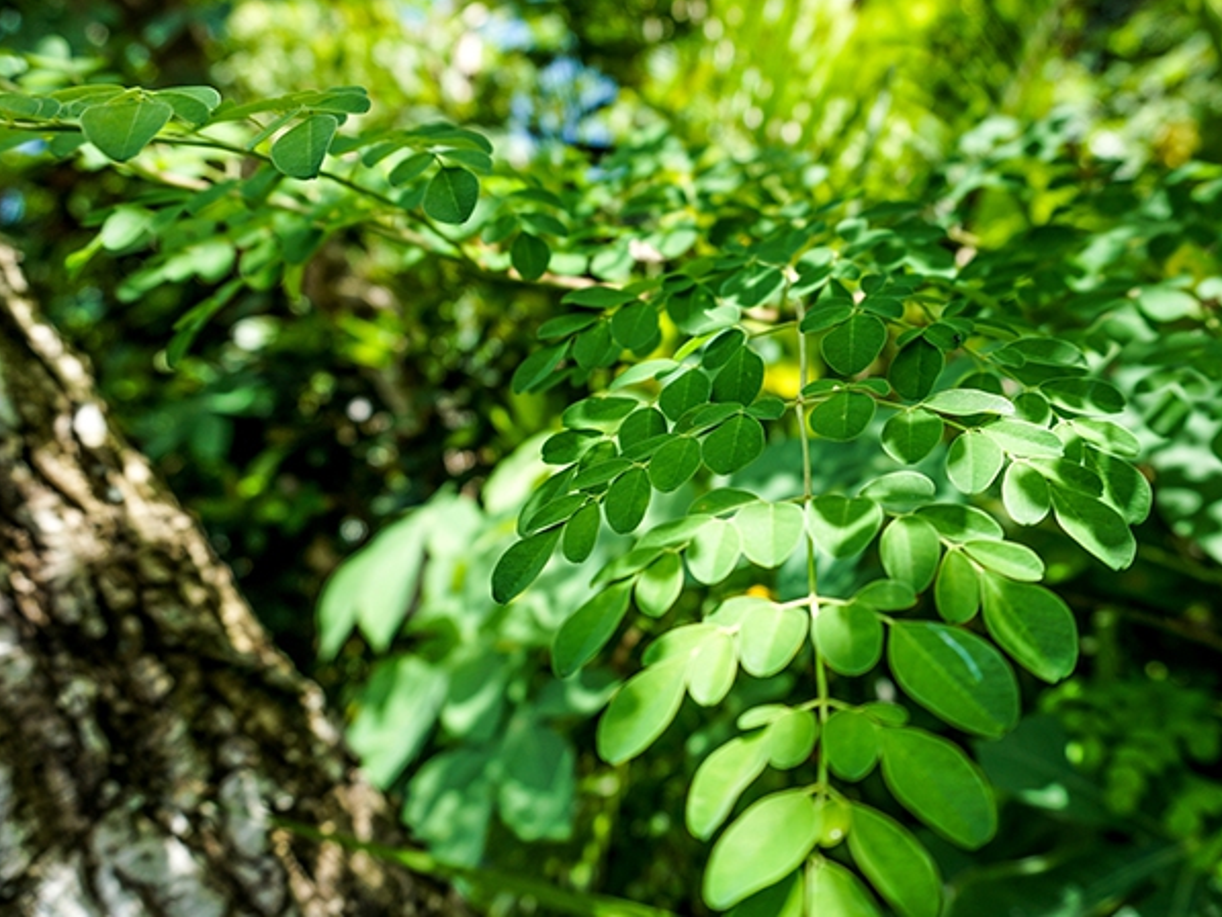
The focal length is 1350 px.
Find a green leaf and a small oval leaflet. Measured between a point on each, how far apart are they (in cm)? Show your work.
Green leaf: pixel (373, 588), depth ≈ 44.7 cm
Small oval leaflet: pixel (954, 676), depth ≈ 20.1 cm
Difference in the image plane ≈ 14.6 cm
Depth difference = 44.7 − 20.1 = 24.6 cm
Total distance = √(difference in the image plane² + depth difference²) = √(14.6² + 24.6²) = 28.6 cm
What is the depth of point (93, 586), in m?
0.327
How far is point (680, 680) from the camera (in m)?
0.210
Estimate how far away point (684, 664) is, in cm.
21.1
